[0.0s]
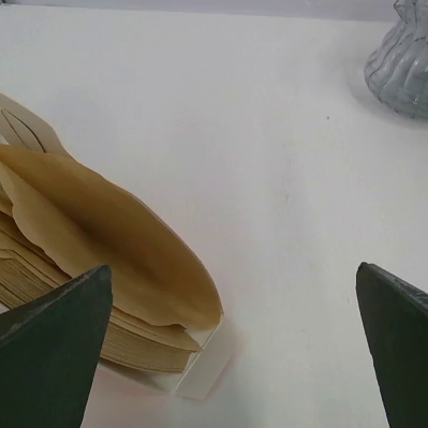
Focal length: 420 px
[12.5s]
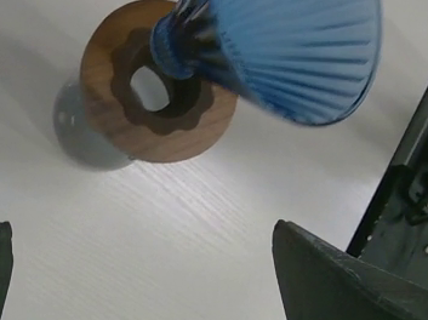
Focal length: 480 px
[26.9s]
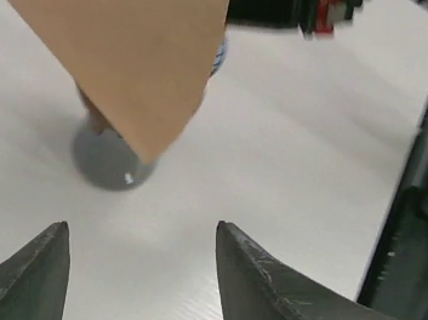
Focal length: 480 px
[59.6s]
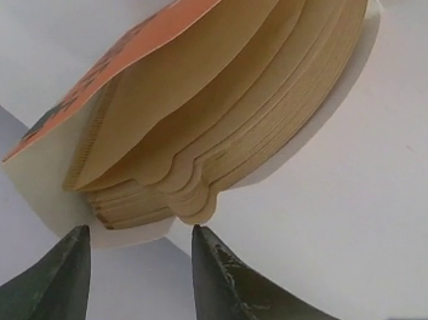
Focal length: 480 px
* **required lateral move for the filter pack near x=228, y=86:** right
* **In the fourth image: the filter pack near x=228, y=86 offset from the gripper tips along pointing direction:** 2.7 inches
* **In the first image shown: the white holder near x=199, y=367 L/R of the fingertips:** left
